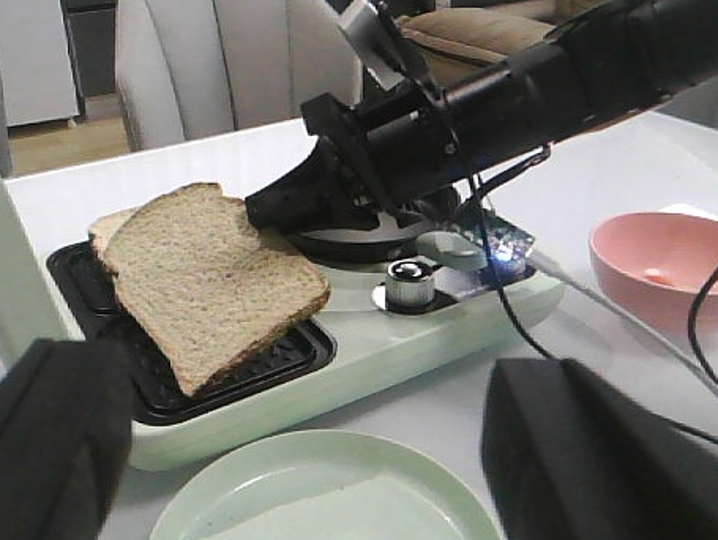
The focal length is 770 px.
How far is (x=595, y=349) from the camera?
59.2cm

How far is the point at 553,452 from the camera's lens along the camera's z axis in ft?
0.312

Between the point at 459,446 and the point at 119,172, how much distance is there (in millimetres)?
561

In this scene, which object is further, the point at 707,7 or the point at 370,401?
the point at 370,401

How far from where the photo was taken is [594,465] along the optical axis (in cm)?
9.3

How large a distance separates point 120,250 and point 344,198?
0.162 metres

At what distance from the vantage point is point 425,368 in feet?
1.725

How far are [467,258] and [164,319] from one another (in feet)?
0.652

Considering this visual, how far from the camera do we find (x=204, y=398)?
1.477ft

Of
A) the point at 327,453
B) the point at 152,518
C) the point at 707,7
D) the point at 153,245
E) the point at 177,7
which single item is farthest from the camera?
the point at 177,7

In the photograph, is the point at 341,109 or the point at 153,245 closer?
the point at 341,109

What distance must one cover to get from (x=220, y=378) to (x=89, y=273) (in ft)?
0.609

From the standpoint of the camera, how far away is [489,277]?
56.1cm

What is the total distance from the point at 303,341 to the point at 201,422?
0.091 metres

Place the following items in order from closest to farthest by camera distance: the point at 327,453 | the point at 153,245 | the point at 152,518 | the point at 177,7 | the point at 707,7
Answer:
the point at 707,7, the point at 152,518, the point at 327,453, the point at 153,245, the point at 177,7

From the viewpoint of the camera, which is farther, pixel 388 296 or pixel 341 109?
pixel 388 296

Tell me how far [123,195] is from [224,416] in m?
0.457

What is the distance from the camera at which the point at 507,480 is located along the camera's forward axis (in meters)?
0.106

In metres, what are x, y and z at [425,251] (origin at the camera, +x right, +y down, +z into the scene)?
(0.046, -0.013, 0.544)

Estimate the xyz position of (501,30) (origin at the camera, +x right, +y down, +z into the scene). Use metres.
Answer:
(0.331, -0.558, 1.806)

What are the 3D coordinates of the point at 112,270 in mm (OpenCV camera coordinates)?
(-162, 1, 501)

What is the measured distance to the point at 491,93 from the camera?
0.421 meters

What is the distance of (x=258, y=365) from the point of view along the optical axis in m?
0.477
